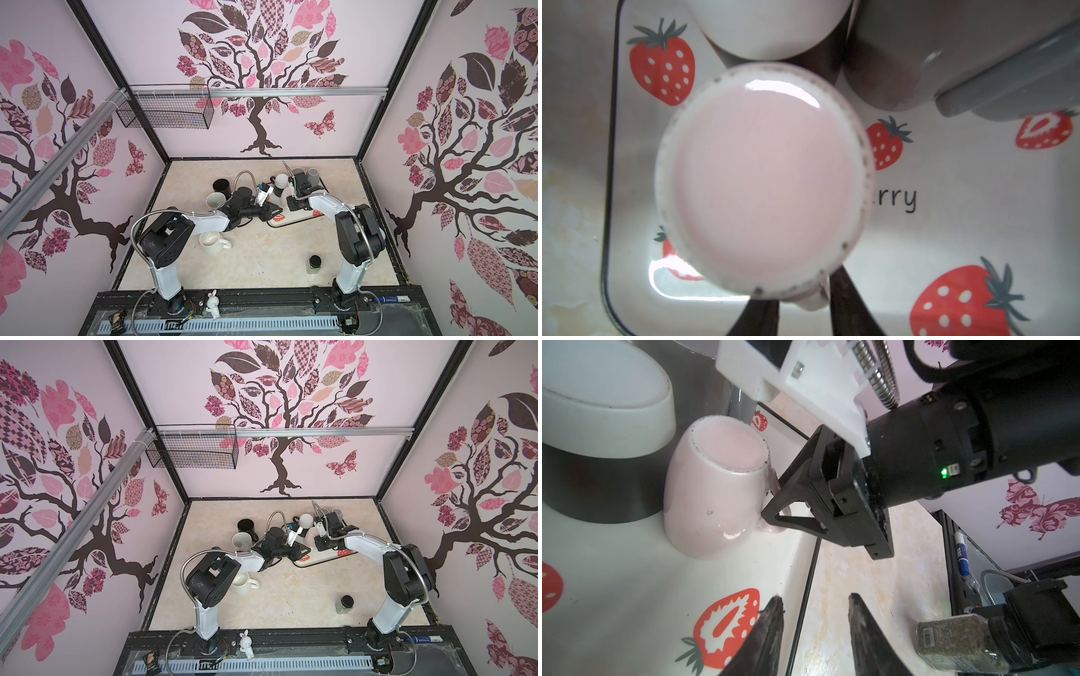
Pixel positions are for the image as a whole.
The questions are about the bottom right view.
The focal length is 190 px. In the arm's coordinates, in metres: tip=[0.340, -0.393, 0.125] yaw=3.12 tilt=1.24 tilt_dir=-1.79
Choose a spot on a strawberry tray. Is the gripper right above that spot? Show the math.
Strawberry tray: pixel (615, 572)
Spot straight below the gripper: (750, 639)
Error right in the picture ≈ -0.111 m
Error up in the picture ≈ 0.033 m
Picture right, in the arm's axes = (cos(yaw), sin(yaw)) = (cos(3.12), sin(3.12)) = (-1.000, 0.022)
Picture up, in the arm's axes = (-sin(yaw), cos(yaw)) = (-0.022, -1.000)
Move = error right × picture right + error up × picture up = -0.111 × (-1.000, 0.022) + 0.033 × (-0.022, -1.000) = (0.110, -0.035) m
Target = tip + move = (0.340, -0.393) + (0.110, -0.035) = (0.450, -0.428) m
Distance to move = √(0.110² + (-0.035)²) = 0.115 m
Lined up (within 0.02 m)? 0.115 ≥ 0.02, so no
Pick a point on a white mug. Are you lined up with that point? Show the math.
White mug: pixel (600, 413)
Spot straight below the gripper: (750, 639)
Error right in the picture ≈ -0.123 m
Error up in the picture ≈ 0.069 m
Picture right, in the arm's axes = (cos(yaw), sin(yaw)) = (cos(3.12), sin(3.12)) = (-1.000, 0.022)
Picture up, in the arm's axes = (-sin(yaw), cos(yaw)) = (-0.022, -1.000)
Move = error right × picture right + error up × picture up = -0.123 × (-1.000, 0.022) + 0.069 × (-0.022, -1.000) = (0.121, -0.072) m
Target = tip + move = (0.340, -0.393) + (0.121, -0.072) = (0.461, -0.465) m
Distance to move = √(0.121² + (-0.072)²) = 0.141 m
Lined up (within 0.02 m)? 0.141 ≥ 0.02, so no
